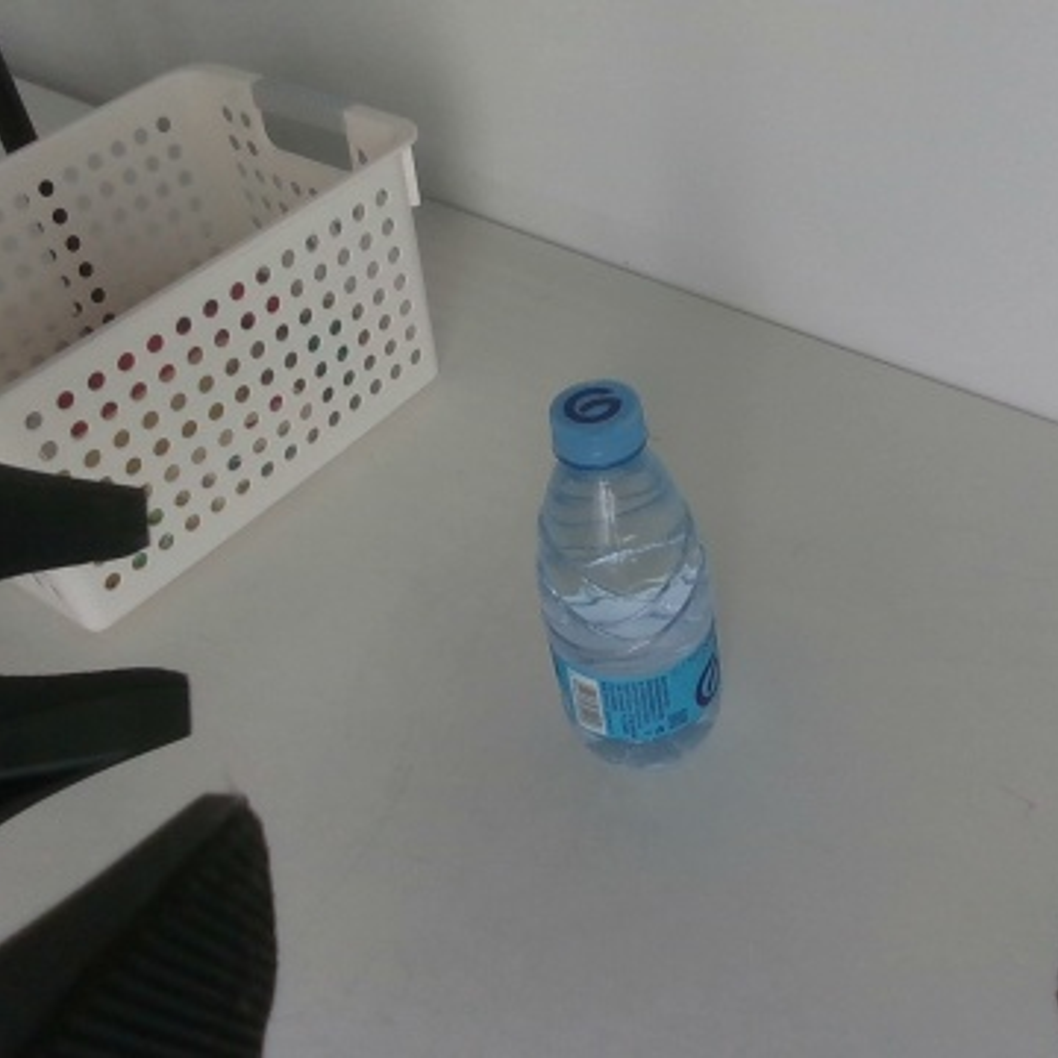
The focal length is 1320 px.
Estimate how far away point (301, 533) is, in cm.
65.8
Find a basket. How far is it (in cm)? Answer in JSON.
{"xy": [130, 318], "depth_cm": 55.0}
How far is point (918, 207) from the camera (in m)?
0.630
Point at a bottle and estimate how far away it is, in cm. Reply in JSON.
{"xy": [627, 603], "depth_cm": 45.9}
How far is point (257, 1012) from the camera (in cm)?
11.5
